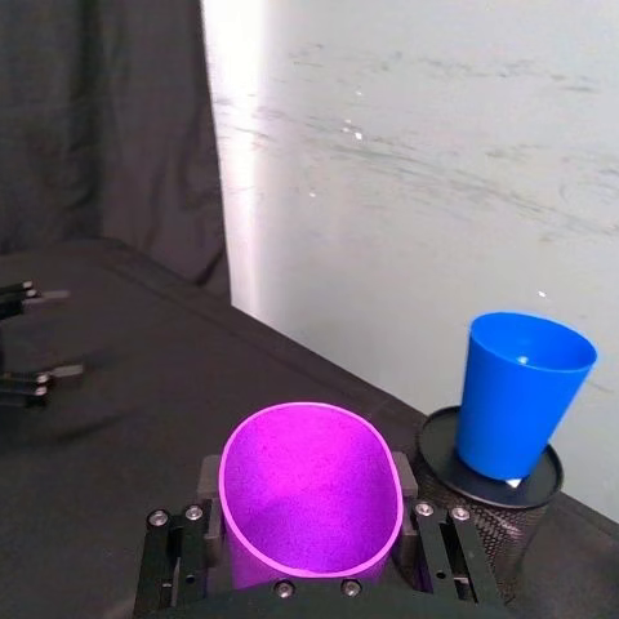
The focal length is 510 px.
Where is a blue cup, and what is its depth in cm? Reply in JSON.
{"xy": [519, 422], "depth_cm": 26.2}
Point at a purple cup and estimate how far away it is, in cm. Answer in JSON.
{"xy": [310, 482], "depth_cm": 17.3}
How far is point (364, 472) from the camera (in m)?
0.162
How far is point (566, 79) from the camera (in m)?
0.538
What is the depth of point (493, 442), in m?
0.276
